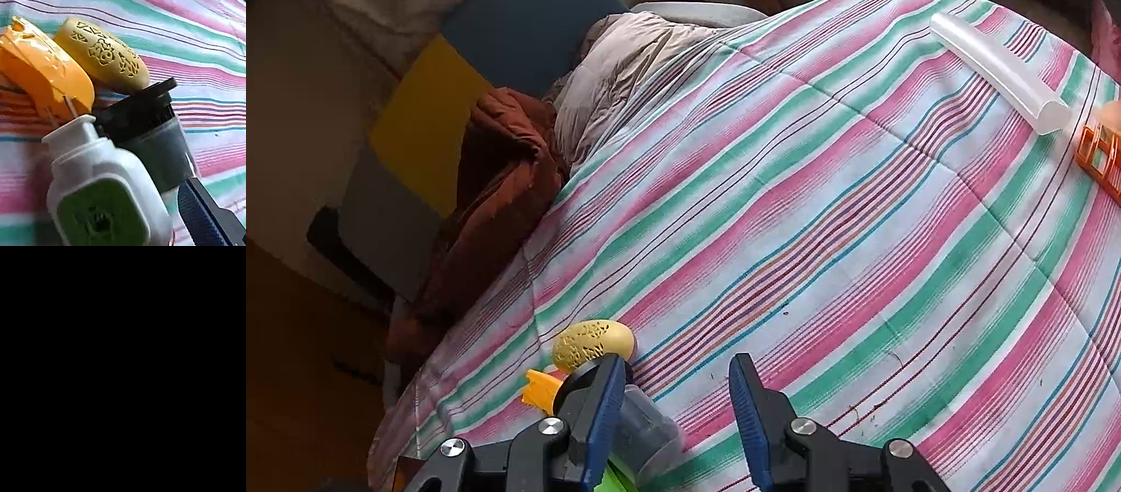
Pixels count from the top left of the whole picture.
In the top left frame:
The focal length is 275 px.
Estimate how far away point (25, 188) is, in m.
0.138
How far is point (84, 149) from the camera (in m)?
0.124
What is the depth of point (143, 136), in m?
0.141
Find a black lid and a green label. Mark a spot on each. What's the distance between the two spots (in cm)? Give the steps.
Black lid: at (134, 110), depth ≈ 14.1 cm
Green label: at (108, 202), depth ≈ 11.2 cm
Difference across the image ≈ 4.2 cm
Depth difference = 14.1 - 11.2 = 2.9 cm
Distance = √(difference across the image² + depth difference²) = √(4.2² + 2.9²) = 5.1 cm
